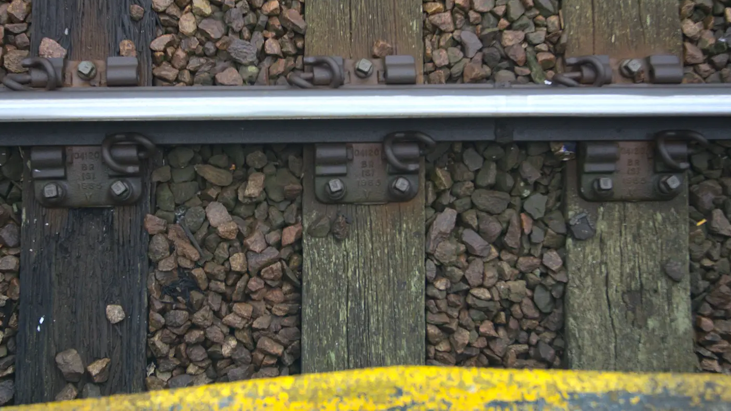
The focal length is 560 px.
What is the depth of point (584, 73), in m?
2.350
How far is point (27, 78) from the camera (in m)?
2.229
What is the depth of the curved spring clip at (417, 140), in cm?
228.7
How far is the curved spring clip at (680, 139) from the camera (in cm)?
235.0
